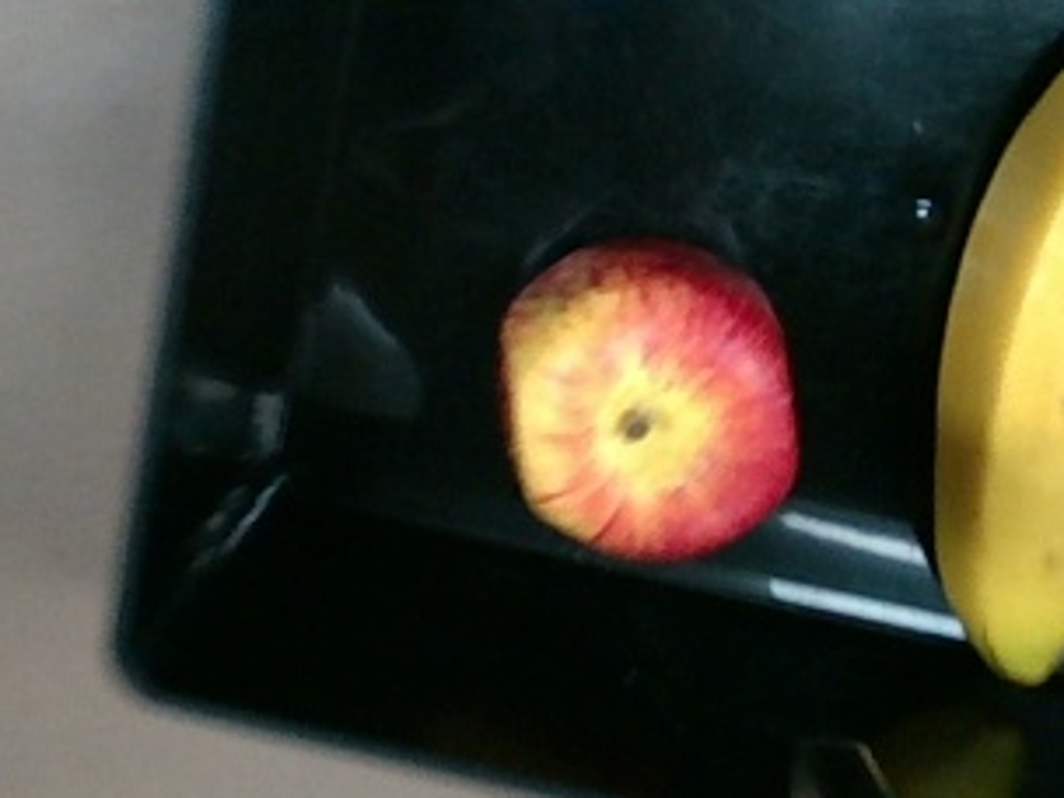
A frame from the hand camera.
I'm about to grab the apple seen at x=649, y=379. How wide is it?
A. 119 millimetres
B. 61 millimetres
B
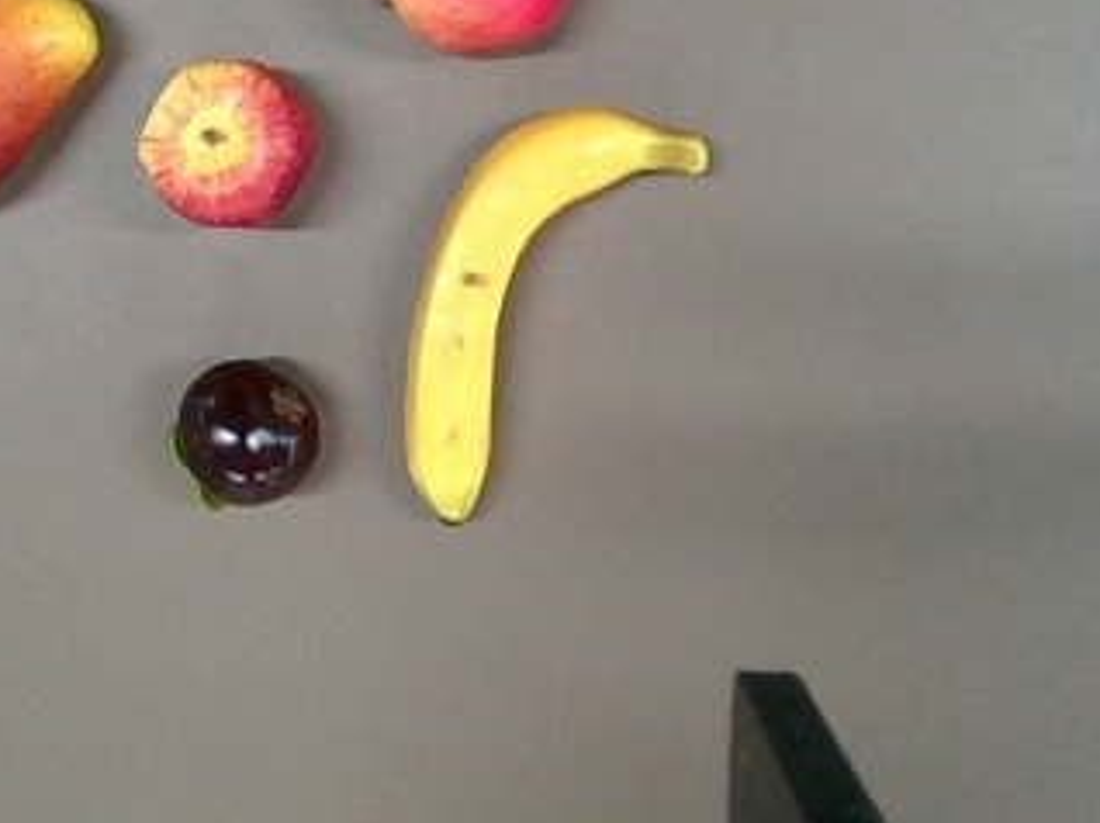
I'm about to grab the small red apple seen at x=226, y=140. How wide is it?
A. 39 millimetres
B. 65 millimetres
B
